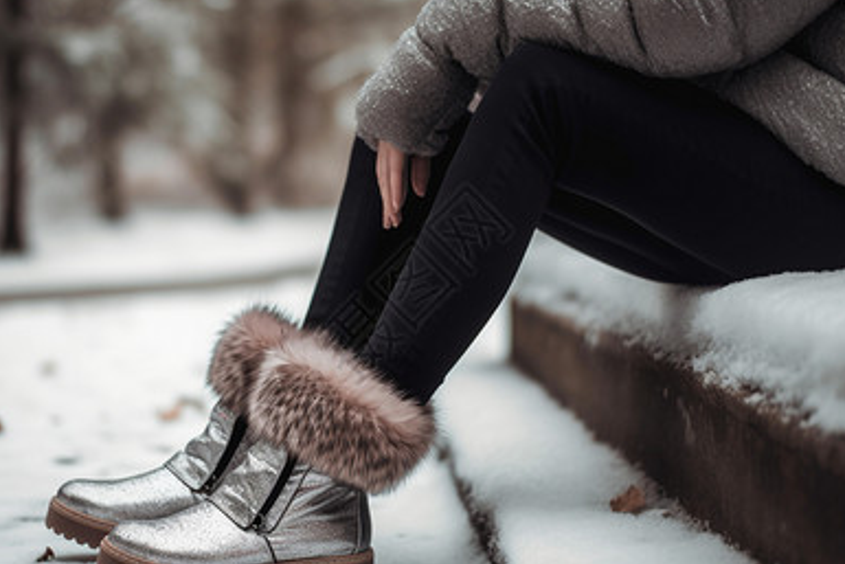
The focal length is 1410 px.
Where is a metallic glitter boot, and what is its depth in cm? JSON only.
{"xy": [286, 486], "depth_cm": 139.7}
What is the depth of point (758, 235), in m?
1.346
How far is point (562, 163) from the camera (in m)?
1.351
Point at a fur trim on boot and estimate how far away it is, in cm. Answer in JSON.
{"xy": [336, 413], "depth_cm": 134.6}
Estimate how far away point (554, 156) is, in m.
1.341
